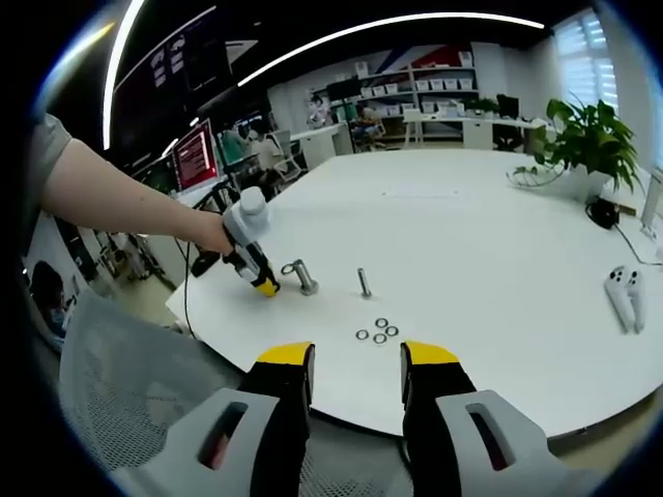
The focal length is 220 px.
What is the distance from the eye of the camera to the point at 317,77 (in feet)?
14.57

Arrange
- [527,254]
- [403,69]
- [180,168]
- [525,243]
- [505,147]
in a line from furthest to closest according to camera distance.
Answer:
[403,69], [505,147], [180,168], [525,243], [527,254]

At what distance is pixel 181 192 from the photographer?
2.583ft

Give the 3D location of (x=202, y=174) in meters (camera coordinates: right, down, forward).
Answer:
(-0.572, -0.289, 0.686)

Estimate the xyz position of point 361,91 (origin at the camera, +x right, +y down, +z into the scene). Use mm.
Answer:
(229, -2809, 3199)

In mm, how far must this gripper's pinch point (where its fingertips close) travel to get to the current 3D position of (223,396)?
92

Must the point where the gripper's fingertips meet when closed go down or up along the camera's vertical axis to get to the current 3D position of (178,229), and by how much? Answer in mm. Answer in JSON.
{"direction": "up", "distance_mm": 82}

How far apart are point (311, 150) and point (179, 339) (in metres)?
3.65

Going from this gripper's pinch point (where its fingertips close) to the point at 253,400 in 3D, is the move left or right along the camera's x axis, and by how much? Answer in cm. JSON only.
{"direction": "left", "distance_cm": 4.3}

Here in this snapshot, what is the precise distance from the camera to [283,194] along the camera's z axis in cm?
90.5

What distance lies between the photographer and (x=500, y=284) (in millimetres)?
297

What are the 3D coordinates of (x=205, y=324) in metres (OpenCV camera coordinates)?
(-0.303, 0.163, 0.373)

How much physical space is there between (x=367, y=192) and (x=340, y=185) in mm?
150

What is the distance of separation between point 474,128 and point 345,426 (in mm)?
3083

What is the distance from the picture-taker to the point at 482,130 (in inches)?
83.38

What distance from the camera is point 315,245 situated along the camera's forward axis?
51.4 cm

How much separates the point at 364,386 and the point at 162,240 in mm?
2433

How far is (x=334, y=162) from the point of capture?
1170 mm

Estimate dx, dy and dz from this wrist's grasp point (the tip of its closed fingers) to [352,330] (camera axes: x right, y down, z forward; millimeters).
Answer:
(-5, 66, 179)

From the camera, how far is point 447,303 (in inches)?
11.88

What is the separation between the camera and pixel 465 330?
10.13 inches

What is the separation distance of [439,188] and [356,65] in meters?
5.56

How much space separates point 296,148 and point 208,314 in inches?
147.64

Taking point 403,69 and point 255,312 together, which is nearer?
point 255,312

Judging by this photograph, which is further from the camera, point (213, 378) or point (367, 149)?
point (367, 149)

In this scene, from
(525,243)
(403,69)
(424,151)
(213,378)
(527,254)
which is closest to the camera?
(213,378)

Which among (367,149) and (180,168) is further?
(367,149)
